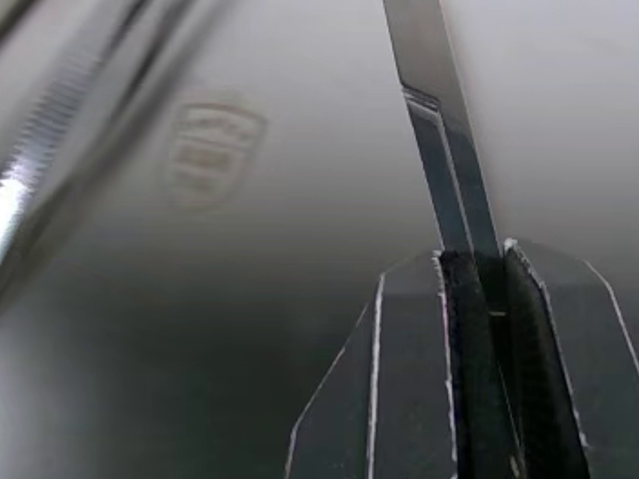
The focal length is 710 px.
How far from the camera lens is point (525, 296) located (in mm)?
76

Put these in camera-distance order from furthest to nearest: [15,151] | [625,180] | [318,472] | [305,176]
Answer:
[15,151] > [305,176] > [625,180] > [318,472]

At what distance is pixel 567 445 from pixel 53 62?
152 mm

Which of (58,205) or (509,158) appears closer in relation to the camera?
(509,158)

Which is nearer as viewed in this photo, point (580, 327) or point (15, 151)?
point (580, 327)

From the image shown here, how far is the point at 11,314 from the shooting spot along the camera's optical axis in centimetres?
14.7

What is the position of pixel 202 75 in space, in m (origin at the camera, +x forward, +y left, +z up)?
(0.159, 0.025, 0.036)

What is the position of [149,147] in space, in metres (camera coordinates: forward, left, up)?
(0.155, 0.035, 0.019)

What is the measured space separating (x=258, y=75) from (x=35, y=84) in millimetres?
55

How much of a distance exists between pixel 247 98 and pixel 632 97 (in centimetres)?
7.8

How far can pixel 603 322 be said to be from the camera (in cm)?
6.9

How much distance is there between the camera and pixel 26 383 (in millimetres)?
139

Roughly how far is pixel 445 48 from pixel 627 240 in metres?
0.043

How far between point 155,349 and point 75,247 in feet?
0.102

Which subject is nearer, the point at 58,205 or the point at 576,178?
the point at 576,178

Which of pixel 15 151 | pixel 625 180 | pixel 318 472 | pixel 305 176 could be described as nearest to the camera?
pixel 318 472

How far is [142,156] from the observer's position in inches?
6.09

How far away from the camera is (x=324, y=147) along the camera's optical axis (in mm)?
141

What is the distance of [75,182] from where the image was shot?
15.6cm

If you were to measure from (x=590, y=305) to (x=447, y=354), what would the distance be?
0.65 inches

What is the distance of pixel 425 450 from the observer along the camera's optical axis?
0.060 meters

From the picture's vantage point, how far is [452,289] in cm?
8.4

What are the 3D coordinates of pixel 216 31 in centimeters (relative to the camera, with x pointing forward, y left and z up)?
(16.3, 2.3, 4.7)
